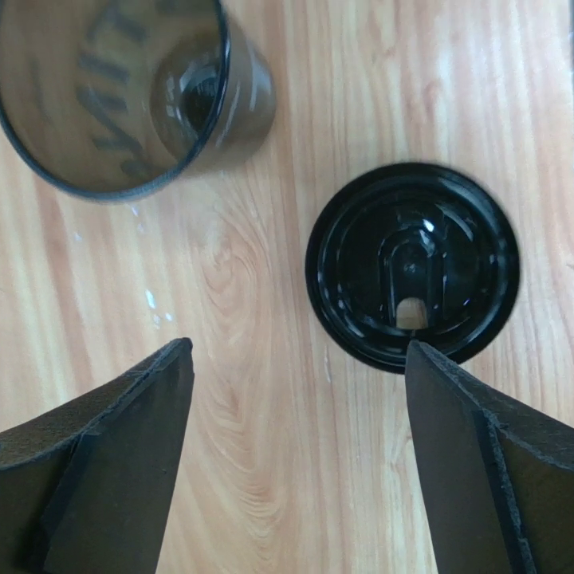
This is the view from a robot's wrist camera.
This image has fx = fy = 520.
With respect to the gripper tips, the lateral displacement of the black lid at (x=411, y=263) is 4.9 cm right.
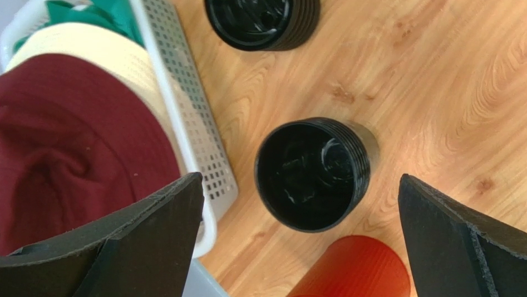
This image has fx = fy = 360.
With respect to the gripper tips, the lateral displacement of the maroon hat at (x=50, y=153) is 21.5 cm left.
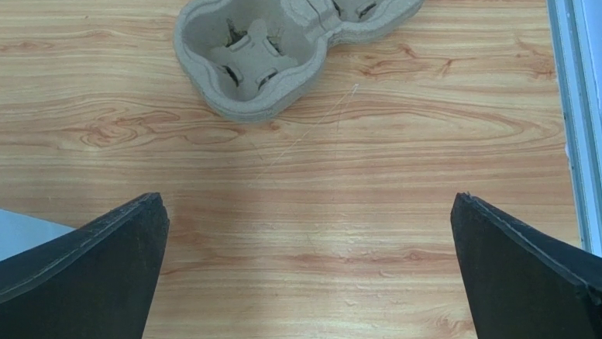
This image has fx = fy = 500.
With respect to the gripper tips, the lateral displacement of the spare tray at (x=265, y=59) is 3.9 cm left.
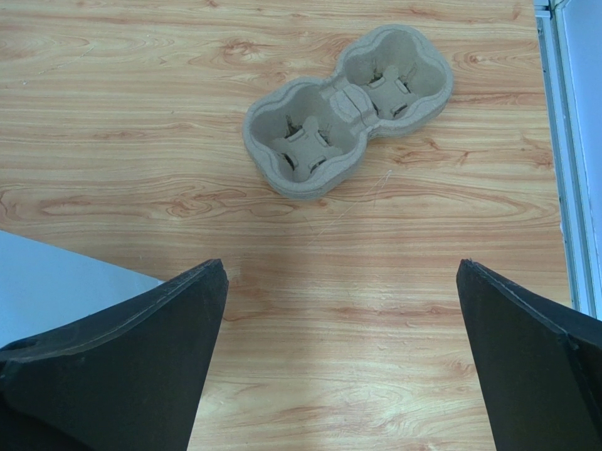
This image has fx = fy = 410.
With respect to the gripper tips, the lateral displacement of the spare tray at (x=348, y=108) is 0.5 cm right.
